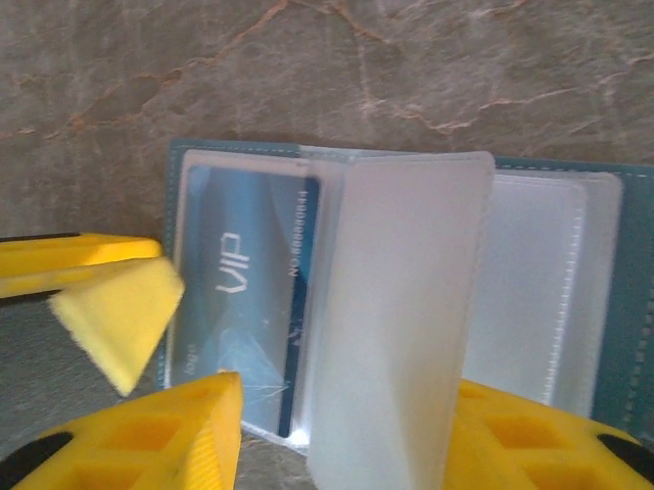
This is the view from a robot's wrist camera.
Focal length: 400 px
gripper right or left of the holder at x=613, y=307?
left
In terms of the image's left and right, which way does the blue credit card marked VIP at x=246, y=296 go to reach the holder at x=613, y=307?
right
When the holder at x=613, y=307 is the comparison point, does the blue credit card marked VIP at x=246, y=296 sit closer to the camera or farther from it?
farther
